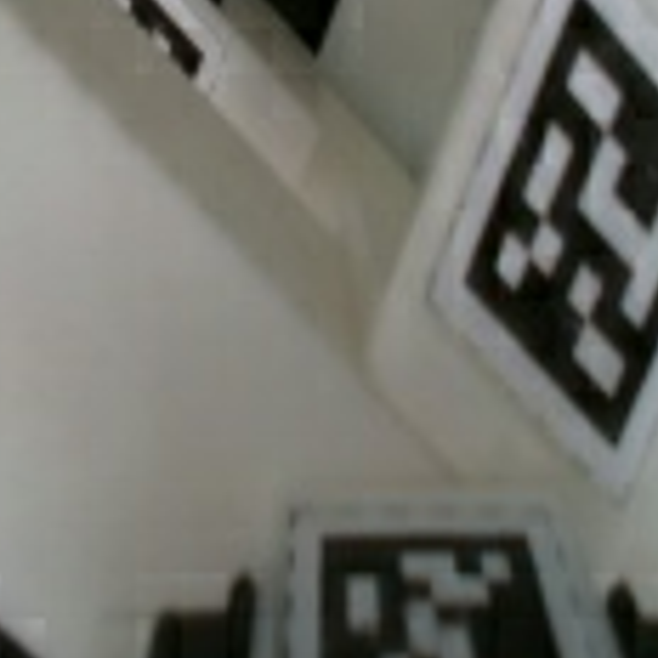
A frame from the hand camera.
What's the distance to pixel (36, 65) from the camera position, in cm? about 8 cm
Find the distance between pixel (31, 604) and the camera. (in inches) about 4 in
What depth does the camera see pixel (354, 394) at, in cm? about 9 cm
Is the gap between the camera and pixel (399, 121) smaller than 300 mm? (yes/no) yes
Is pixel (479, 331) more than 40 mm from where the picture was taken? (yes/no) yes
